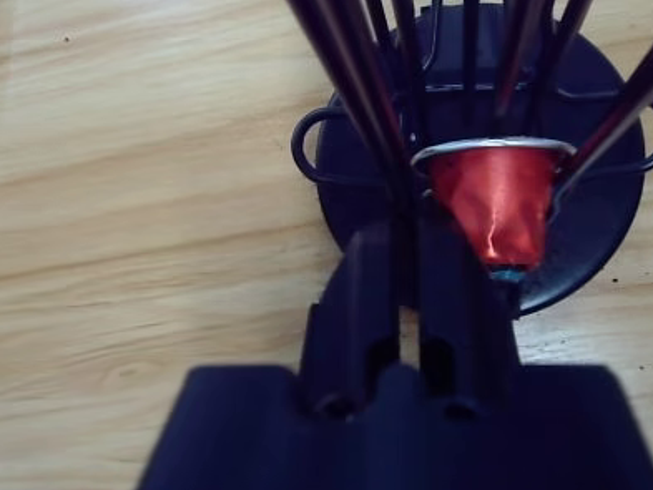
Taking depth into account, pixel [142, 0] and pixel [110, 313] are 12.5cm apart.
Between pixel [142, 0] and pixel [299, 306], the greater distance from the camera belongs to pixel [142, 0].
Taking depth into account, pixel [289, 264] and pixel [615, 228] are 11.3cm apart.
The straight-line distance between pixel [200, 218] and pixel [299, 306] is 5.1cm.
